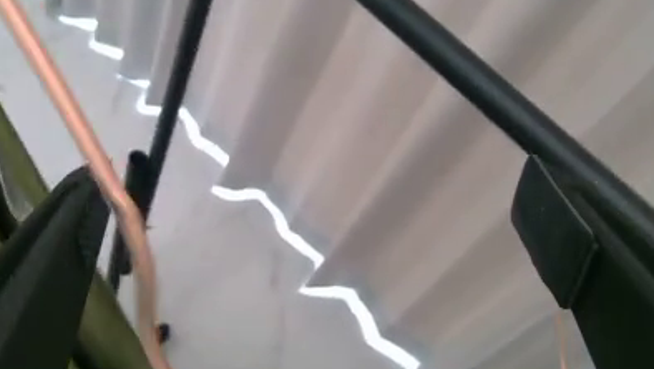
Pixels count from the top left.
By what amount is the point at <254, 220> deeper than the point at <525, 59>, in meters? Return JSON.

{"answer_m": 0.63}

By what amount is the point at <218, 190> deeper than the point at <321, 137>, in meters? Return JSON.

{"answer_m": 0.21}

Give me the range from the camera to the point at <231, 203>. In meters, please. Return JSON.

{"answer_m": 1.61}

Camera-to-point at <107, 77> range, in meters? Return JSON.

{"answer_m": 1.71}

Tell me the distance between the camera and the point at <324, 288>. In meters, please. Return JSON.

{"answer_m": 1.52}

What distance separates the point at <321, 137> from the point at <324, 288>, in meters? Return JSON.

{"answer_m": 0.43}

Calculate the distance from the point at <107, 77> to the point at <254, 220>. In meters, please. Return JSON.

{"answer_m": 0.70}

Determine the distance from the point at <231, 203> to the point at <525, 59>. In meters, please. Return JSON.

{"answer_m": 0.94}

